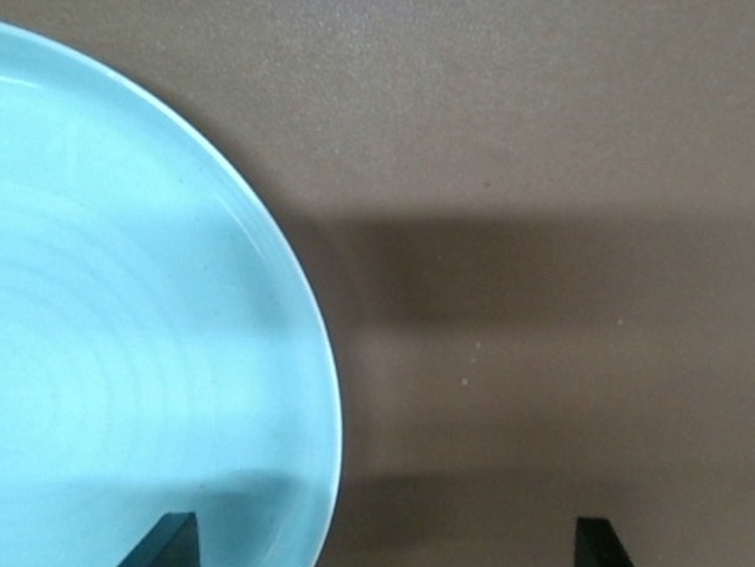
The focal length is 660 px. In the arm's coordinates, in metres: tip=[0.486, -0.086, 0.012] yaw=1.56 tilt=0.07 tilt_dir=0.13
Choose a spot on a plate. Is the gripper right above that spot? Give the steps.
Plate: pixel (111, 352)
Going straight down, the gripper lands at: (396, 501)
Error right in the image ≈ -0.072 m
Error up in the image ≈ 0.044 m
Image right, in the arm's axes = (cos(yaw), sin(yaw)) = (cos(1.56), sin(1.56)) = (0.011, 1.000)
Image up, in the arm's axes = (-sin(yaw), cos(yaw)) = (-1.000, 0.011)
Move = error right × image right + error up × image up = -0.072 × (0.011, 1.000) + 0.044 × (-1.000, 0.011) = (-0.045, -0.072) m
New position = tip + move = (0.486, -0.086) + (-0.045, -0.072) = (0.441, -0.158) m
Distance to move = √((-0.045)² + (-0.072)²) = 0.085 m
Lined up (within 0.02 m)? 0.085 ≥ 0.02, so no
